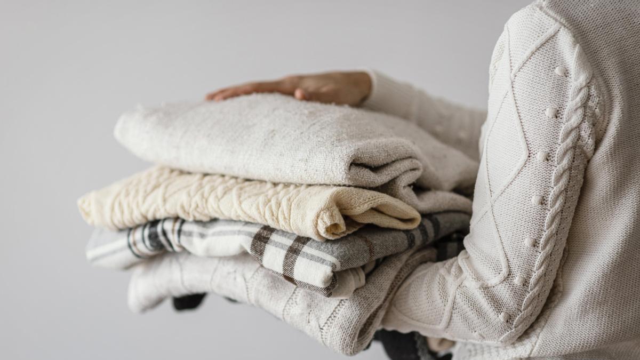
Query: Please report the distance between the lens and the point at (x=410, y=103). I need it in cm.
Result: around 125.5 cm
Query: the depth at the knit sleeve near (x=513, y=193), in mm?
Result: around 862 mm
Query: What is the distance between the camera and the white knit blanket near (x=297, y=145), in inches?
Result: around 36.8 in
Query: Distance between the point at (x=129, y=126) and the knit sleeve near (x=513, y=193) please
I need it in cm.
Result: around 47.0 cm
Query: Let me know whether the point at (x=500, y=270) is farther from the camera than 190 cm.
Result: no
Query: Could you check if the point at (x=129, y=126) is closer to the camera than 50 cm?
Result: no
